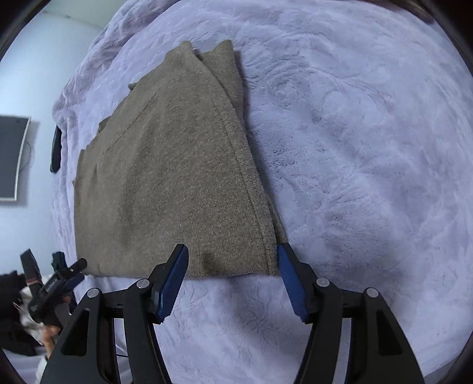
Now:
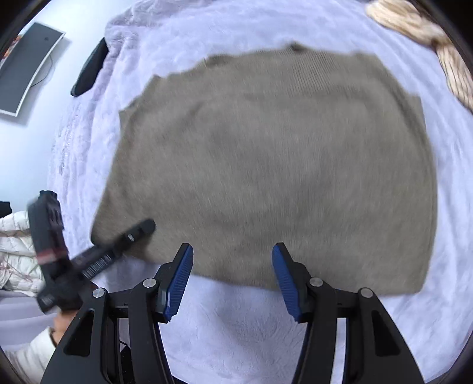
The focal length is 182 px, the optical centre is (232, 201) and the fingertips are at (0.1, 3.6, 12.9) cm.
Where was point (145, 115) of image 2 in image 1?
[82, 180]
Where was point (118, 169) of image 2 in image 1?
[76, 223]
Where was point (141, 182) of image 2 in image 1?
[87, 225]
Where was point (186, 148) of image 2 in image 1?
[96, 195]
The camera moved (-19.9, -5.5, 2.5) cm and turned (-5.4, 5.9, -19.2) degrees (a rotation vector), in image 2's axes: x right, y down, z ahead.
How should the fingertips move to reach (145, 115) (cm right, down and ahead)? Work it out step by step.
In image 1: (82, 180)
Lens distortion: too large to triangulate
Depth by eye ≈ 23.5 cm
Right of the camera ≈ -13.3 cm
Down from the camera ≈ -13.4 cm
Offset = (right, down, depth) − fingertips = (-13.3, -13.4, 23.5) − (0.1, 3.6, 12.9) = (-13.4, -17.0, 10.6) cm
Is that point where the fingertips would close? no
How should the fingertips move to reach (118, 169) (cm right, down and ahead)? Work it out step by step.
In image 1: (76, 223)
Lens distortion: too large to triangulate
Depth by eye ≈ 24.5 cm
Right of the camera ≈ -17.9 cm
Down from the camera ≈ -5.1 cm
Offset = (right, down, depth) − fingertips = (-17.9, -5.1, 24.5) − (0.1, 3.6, 12.9) = (-18.0, -8.7, 11.6) cm
Is that point where the fingertips would close? no
